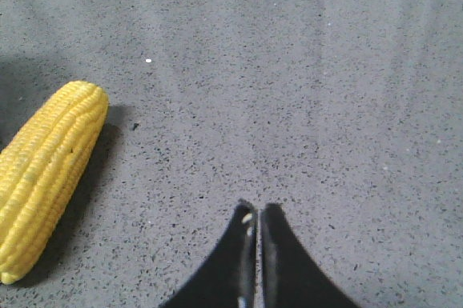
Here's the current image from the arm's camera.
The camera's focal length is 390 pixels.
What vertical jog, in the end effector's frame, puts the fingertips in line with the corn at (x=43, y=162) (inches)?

Down: 1.5 inches.

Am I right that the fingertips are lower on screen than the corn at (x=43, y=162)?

Yes.

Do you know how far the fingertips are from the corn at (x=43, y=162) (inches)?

7.3 inches.

